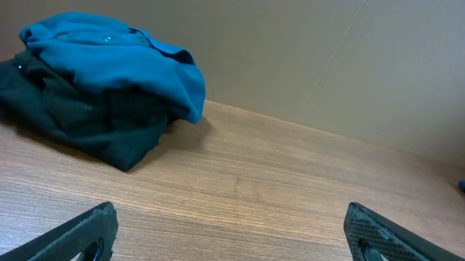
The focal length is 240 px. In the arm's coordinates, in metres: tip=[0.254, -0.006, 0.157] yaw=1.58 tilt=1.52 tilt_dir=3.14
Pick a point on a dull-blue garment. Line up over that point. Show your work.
Dull-blue garment: at (107, 55)
Spot straight below the gripper: below the picture
Offset right in the picture ~ -0.167 m
Offset up in the picture ~ 0.263 m
Picture right, in the arm's axes = (cos(yaw), sin(yaw)) = (cos(1.58), sin(1.58)) = (-0.009, 1.000)
Picture up, in the arm's axes = (-sin(yaw), cos(yaw)) = (-1.000, -0.009)
Move = offset right * picture right + offset up * picture up = -0.167 * (-0.009, 1.000) + 0.263 * (-1.000, -0.009) = (-0.261, -0.169) m
Goal = tip + move = (0.254, -0.006) + (-0.261, -0.169) = (-0.007, -0.175) m
Distance to move = sqrt((-0.261)**2 + (-0.169)**2) = 0.311 m
Lined up before the move (within 0.02 m)? 0.311 >= 0.02, so no
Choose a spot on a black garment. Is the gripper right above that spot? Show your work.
Black garment: at (112, 122)
Spot straight below the gripper: below the picture
Offset right in the picture ~ -0.137 m
Offset up in the picture ~ 0.220 m
Picture right, in the arm's axes = (cos(yaw), sin(yaw)) = (cos(1.58), sin(1.58)) = (-0.009, 1.000)
Picture up, in the arm's axes = (-sin(yaw), cos(yaw)) = (-1.000, -0.009)
Move = offset right * picture right + offset up * picture up = -0.137 * (-0.009, 1.000) + 0.220 * (-1.000, -0.009) = (-0.219, -0.139) m
Goal = tip + move = (0.254, -0.006) + (-0.219, -0.139) = (0.035, -0.145) m
Distance to move = sqrt((-0.219)**2 + (-0.139)**2) = 0.259 m
Lined up (within 0.02 m)? 0.259 >= 0.02, so no
